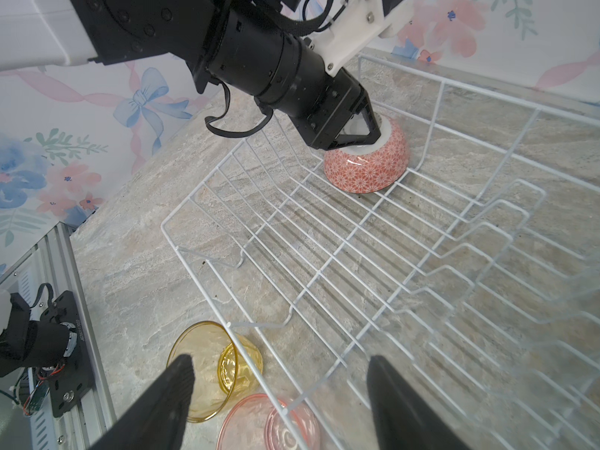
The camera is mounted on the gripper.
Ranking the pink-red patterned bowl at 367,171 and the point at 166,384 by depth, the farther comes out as the pink-red patterned bowl at 367,171.
